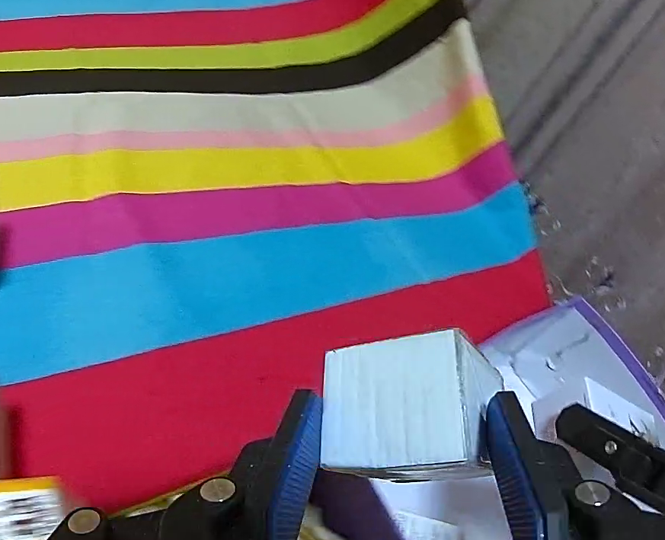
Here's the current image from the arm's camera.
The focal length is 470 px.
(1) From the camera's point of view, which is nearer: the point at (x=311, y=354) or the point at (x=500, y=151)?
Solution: That would be the point at (x=311, y=354).
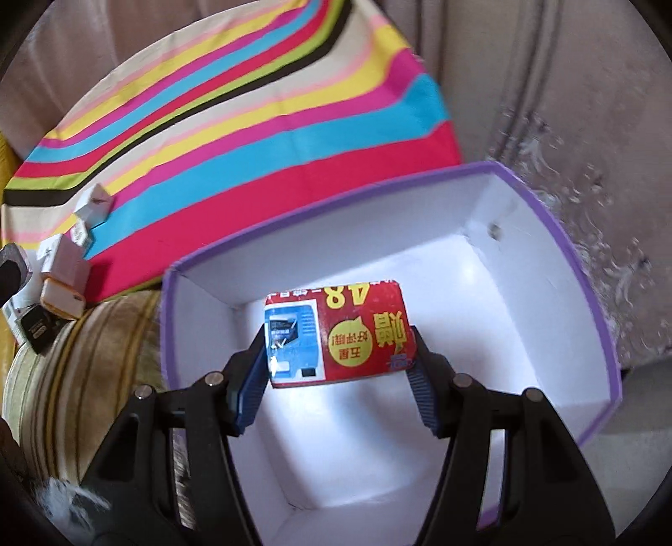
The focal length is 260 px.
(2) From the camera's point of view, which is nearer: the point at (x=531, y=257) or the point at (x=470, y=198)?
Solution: That would be the point at (x=531, y=257).
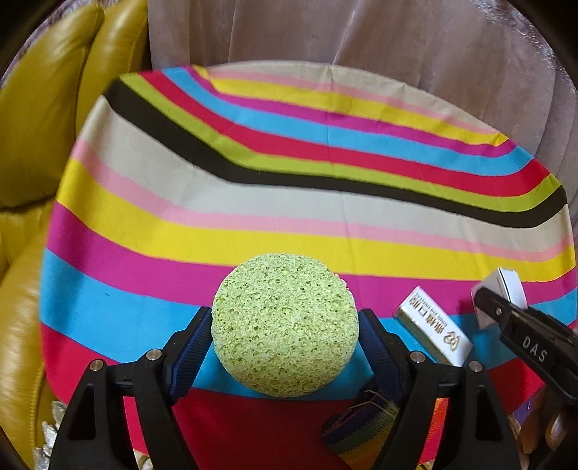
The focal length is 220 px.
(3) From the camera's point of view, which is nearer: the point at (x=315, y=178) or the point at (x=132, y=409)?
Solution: That would be the point at (x=132, y=409).
